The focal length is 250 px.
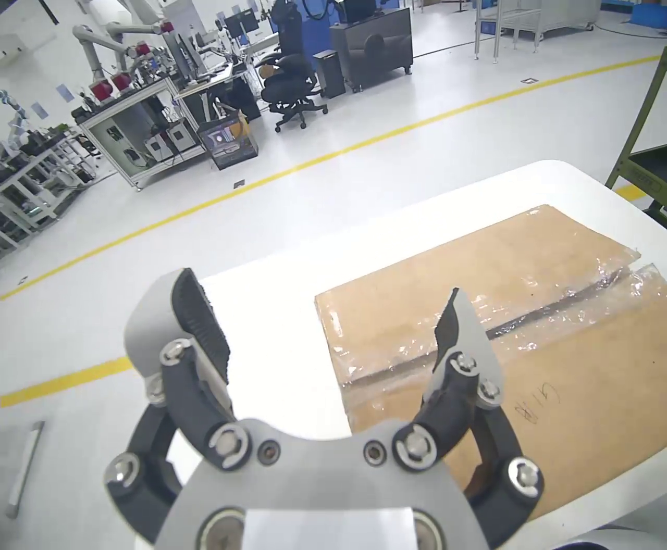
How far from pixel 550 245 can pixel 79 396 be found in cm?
206.1

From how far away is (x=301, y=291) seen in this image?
53.2 centimetres

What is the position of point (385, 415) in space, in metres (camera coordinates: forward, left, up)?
(0.203, -0.050, -0.114)

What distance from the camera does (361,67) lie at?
9.302 ft

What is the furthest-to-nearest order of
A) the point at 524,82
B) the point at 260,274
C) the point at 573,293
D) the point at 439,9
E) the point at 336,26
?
1. the point at 439,9
2. the point at 336,26
3. the point at 524,82
4. the point at 260,274
5. the point at 573,293

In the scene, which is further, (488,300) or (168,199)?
(168,199)

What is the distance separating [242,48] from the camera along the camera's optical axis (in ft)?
13.102

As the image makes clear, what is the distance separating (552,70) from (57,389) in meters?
4.762

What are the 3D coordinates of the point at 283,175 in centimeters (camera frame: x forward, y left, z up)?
(220.9, 37.2, 91.3)

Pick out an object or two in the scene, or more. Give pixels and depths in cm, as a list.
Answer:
- brown cardboard box [520,333]: 21.3 cm

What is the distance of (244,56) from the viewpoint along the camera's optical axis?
12.881 feet

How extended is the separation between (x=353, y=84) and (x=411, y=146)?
172.6 centimetres

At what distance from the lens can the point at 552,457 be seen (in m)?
0.160

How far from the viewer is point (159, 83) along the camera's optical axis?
7.780ft

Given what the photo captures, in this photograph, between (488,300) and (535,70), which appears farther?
(535,70)

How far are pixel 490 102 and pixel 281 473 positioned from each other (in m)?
2.911

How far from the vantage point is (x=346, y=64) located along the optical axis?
290.9 centimetres

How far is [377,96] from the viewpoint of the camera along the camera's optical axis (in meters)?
2.755
